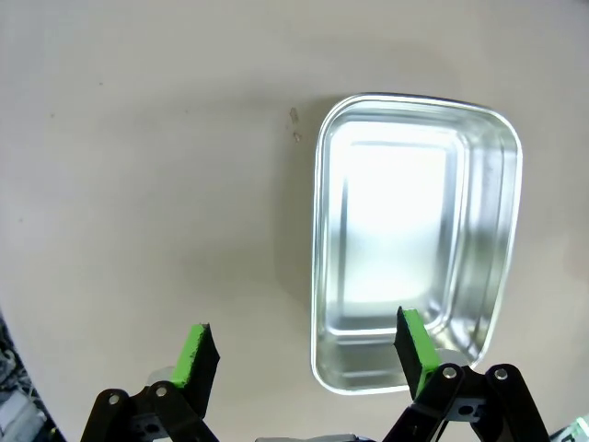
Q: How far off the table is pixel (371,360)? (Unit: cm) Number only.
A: 2.8
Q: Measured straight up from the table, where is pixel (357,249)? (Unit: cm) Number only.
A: 0.0
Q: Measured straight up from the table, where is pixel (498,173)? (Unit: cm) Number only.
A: 3.8
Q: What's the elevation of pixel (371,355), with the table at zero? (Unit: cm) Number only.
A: 2.3
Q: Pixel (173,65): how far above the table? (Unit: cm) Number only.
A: 0.0
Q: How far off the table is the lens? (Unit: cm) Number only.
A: 22.4
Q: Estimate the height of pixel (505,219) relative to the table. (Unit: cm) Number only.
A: 4.9
